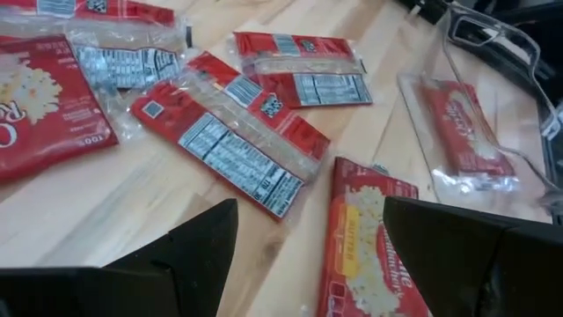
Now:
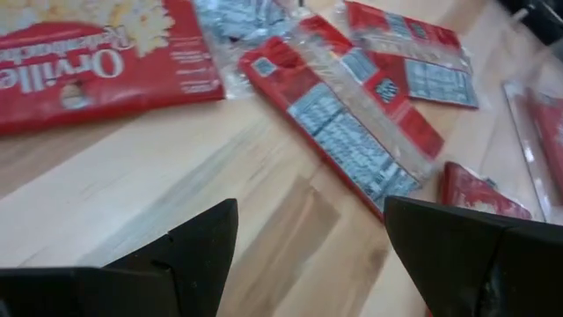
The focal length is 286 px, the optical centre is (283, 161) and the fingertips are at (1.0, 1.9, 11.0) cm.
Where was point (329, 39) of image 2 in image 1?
[215, 72]
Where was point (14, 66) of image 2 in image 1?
out of view
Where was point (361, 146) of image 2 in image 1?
[246, 160]
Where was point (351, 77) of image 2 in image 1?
[235, 102]
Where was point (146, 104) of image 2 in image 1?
[43, 162]
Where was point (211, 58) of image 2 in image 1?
[102, 112]
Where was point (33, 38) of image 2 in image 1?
out of view
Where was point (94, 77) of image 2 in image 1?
out of view
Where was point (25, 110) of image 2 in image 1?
out of view
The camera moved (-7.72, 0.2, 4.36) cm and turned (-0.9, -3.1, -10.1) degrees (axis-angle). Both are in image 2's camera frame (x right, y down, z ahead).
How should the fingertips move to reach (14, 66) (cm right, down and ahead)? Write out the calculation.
Same point in image 1: out of view, so can't triangulate
Depth by eye ≈ 14.4 cm
Right of the camera ≈ -13.7 cm
Down from the camera ≈ -4.8 cm
From the fingertips = (right, down, depth) - fingertips = (-13.7, -4.8, 14.4) - (1.0, 1.9, 11.0) = (-14.7, -6.7, 3.4) cm
Between the fingers? no
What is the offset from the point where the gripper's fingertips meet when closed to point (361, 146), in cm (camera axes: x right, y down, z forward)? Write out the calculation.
Same point in image 1: (246, 160)
Lens distortion: small
Without the rotation = (246, 160) rotated by (0.9, 3.1, 10.1) degrees = (263, 150)
Parallax in x = 263 - 361 = -98 px
Pixels from centre = 263 - 283 = -20 px
Depth = (focal length * move right - pixels from centre * move ahead) / parallax = (286 * (-7.72) - (-20) * 4.36) / (-98) = (-2207.92 - (-87.2)) / (-98) = -2120.72 / (-98) = 21.6 cm
Right of the camera = (x - centre x) * depth / focal length = (361 - 283) * 21.6 / 286 = 5.9 cm
Down from the camera = (y - centre y) * depth / focal length = (146 - 161) * 21.6 / 286 = -1.1 cm
From the fingertips = (right, down, depth) - fingertips = (5.9, -1.1, 21.6) - (1.0, 1.9, 11.0) = (4.9, -3.0, 10.6) cm
Between the fingers? no
